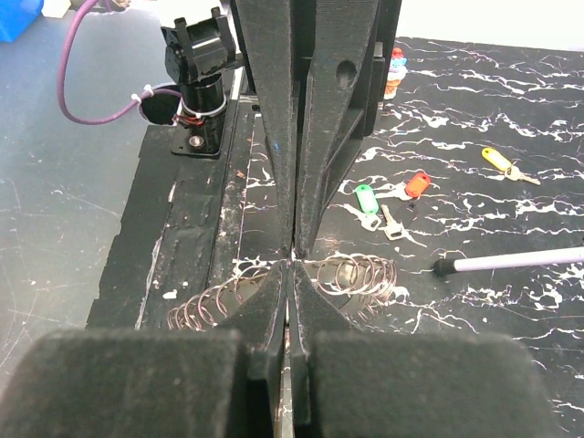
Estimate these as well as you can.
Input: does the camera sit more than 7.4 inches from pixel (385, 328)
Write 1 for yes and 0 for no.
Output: 1
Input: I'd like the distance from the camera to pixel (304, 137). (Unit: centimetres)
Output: It's 14.3 centimetres away.
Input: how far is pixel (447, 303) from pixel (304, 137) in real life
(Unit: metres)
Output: My estimate is 0.349 metres.
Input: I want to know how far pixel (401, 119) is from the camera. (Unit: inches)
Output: The camera is 22.6 inches from pixel (401, 119).
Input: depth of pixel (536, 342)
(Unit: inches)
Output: I'd estimate 15.7 inches.
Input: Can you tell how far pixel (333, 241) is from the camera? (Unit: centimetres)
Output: Around 44.8 centimetres.
